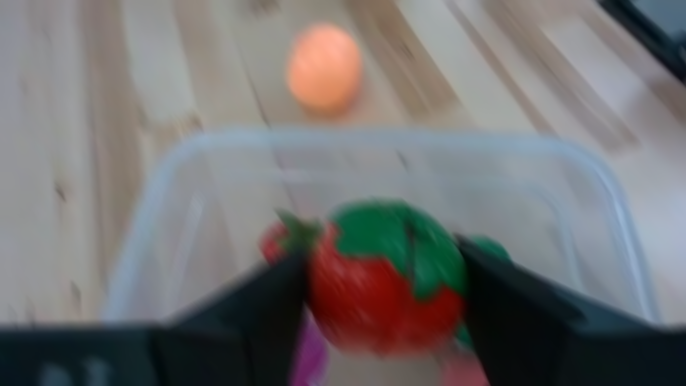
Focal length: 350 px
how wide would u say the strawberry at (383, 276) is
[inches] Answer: 1.6 inches.
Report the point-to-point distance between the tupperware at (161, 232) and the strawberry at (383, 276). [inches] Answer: 3.6 inches.
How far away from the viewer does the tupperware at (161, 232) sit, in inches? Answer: 5.1 inches.
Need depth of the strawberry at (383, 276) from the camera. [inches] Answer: 3.2 inches.
